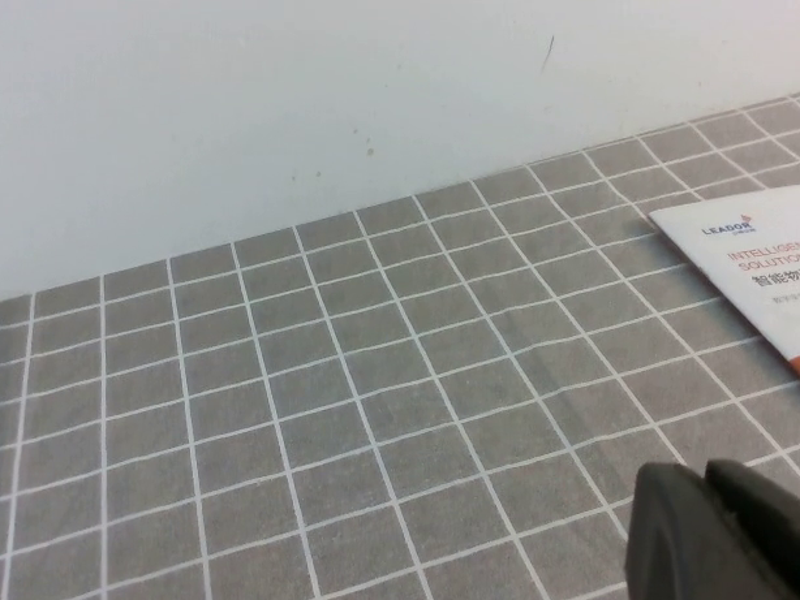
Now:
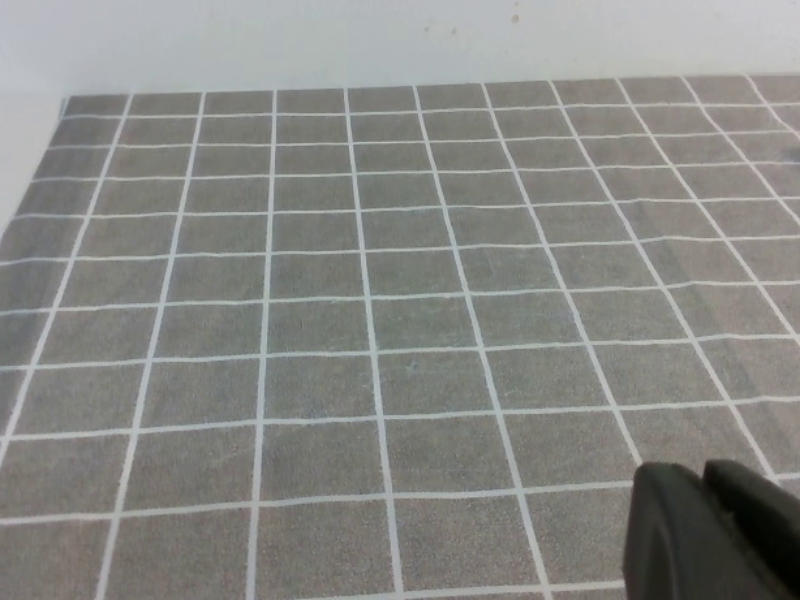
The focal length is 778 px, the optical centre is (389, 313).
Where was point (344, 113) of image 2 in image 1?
[235, 270]
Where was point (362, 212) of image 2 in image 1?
[269, 378]
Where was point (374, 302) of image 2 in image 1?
[295, 475]
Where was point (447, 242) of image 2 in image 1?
[349, 394]
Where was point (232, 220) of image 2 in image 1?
[152, 415]
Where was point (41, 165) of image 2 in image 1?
out of view
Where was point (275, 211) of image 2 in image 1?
[190, 395]
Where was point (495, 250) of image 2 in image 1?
[392, 392]
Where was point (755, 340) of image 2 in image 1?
[621, 437]
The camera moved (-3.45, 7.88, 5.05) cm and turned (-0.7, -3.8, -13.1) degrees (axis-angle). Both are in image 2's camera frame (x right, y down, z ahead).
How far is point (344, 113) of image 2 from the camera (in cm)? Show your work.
Match in image 1: (235, 270)
Lens distortion: small
Without the rotation = (235, 270) rotated by (0.7, 3.8, 13.1) degrees = (302, 233)
Shift in y = 233 - 113 = 120 px
Pixels from centre = 233 - 313 = -80 px
Depth = (focal length * move down - pixels from centre * move ahead) / shift = (778 * 7.88 - (-80) * 5.05) / 120 = (6130.64 - (-404)) / 120 = 6534.64 / 120 = 54.5 cm
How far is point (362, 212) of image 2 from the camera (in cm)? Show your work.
Match in image 1: (269, 378)
Lens distortion: small
Without the rotation = (269, 378) rotated by (0.7, 3.8, 13.1) degrees = (311, 345)
Shift in y = 345 - 212 = 133 px
Pixels from centre = 345 - 313 = 32 px
Depth = (focal length * move down - pixels from centre * move ahead) / shift = (778 * 7.88 - 32 * 5.05) / 133 = (6130.64 - 161.6) / 133 = 5969.04 / 133 = 44.9 cm
